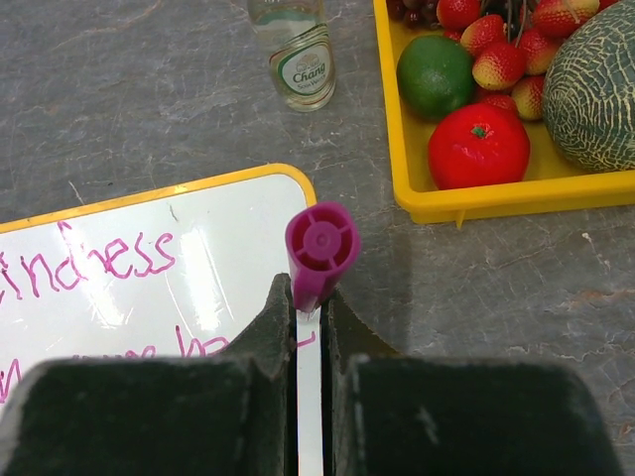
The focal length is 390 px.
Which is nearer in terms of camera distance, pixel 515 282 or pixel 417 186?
pixel 515 282

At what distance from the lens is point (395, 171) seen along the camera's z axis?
294 mm

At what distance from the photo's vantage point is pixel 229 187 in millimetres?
217

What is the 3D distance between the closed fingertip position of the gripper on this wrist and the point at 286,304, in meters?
0.027

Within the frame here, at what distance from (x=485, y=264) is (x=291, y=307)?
23.8 centimetres

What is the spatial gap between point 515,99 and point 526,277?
0.515 feet

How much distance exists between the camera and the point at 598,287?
288 millimetres

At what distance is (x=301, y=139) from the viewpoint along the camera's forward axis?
0.402 m

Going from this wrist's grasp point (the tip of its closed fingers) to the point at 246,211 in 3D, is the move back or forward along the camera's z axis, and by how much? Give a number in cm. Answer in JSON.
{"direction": "forward", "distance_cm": 6.8}

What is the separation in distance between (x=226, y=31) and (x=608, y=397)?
565mm

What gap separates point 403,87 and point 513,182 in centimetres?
14.1

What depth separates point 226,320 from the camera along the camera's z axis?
9.02 inches

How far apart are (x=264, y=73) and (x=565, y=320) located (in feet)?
1.283

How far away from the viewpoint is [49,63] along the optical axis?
550 mm

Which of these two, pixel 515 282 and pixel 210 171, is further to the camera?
pixel 210 171

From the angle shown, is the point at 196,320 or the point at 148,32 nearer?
the point at 196,320

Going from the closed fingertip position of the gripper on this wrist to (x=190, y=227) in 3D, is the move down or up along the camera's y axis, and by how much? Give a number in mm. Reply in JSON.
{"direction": "up", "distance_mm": 25}

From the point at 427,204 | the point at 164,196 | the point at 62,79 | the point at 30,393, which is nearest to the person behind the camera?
the point at 30,393

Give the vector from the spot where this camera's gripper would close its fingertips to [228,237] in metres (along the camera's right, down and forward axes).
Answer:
(-0.047, -0.019, 0.071)

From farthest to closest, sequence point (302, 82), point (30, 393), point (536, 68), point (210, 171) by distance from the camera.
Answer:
point (210, 171) → point (302, 82) → point (536, 68) → point (30, 393)

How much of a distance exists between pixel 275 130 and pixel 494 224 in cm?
23.7

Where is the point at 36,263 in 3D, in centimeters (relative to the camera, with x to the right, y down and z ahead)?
(-17.4, 1.5, 23.9)

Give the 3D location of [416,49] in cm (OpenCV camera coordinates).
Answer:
(8.9, -16.9, 34.4)

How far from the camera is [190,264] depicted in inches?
8.91

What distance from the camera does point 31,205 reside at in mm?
439

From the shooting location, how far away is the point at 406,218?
1.122 feet

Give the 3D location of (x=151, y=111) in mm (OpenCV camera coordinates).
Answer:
(-199, -153, 465)
